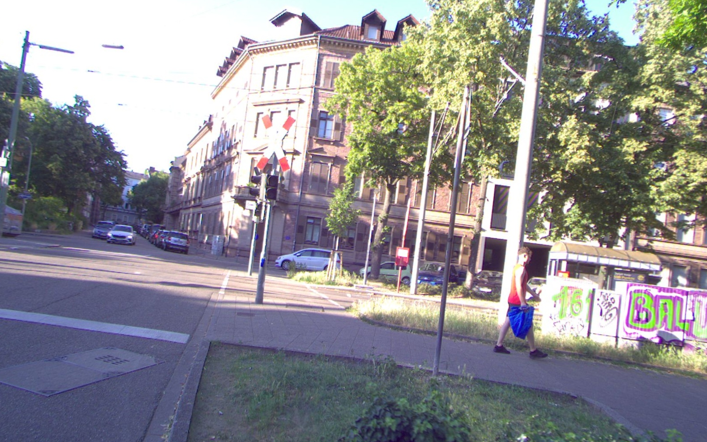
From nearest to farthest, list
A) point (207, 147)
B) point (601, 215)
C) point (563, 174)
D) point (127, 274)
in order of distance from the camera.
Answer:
point (127, 274)
point (601, 215)
point (563, 174)
point (207, 147)

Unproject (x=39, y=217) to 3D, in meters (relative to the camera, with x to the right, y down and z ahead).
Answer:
(-26.84, -0.26, 36.66)

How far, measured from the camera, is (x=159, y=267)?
16.5m

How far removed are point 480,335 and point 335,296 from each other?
6320 mm

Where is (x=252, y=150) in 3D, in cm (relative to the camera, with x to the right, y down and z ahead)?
(-805, -537, 3498)

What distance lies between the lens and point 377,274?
78.7 ft

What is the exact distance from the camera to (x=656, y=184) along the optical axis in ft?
59.9

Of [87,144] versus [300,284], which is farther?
[87,144]

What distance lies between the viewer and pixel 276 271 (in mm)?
25858

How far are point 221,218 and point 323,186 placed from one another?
11.8 meters

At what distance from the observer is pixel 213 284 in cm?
1307

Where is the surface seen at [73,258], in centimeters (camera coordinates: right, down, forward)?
(-1048, 134, 1597)

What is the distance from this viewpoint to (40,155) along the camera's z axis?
46837 mm

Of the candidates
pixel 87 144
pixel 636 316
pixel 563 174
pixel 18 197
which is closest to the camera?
pixel 636 316

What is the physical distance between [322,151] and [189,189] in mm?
31604

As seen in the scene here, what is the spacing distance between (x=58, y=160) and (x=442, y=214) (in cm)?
3586

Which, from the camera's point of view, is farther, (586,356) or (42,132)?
(42,132)

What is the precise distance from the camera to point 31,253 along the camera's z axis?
615 inches

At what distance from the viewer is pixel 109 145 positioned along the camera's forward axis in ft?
153

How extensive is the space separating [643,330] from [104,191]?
54222 mm

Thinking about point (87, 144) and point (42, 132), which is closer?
point (42, 132)

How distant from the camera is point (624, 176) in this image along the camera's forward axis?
18163 mm

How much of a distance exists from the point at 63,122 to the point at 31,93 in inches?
1116
